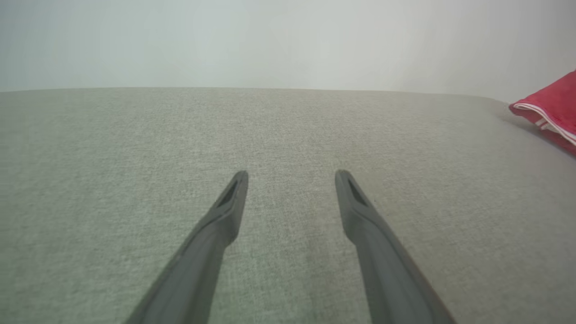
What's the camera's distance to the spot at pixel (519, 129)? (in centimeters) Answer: approx. 29.7 centimeters
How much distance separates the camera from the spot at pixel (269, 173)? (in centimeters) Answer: approx. 16.1 centimeters
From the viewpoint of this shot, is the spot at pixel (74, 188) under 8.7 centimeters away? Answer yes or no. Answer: no
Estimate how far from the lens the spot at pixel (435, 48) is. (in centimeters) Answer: approx. 55.2 centimeters
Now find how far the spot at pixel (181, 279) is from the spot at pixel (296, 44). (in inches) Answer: approx. 19.8 inches
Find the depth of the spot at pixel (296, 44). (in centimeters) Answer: approx. 46.0 centimeters
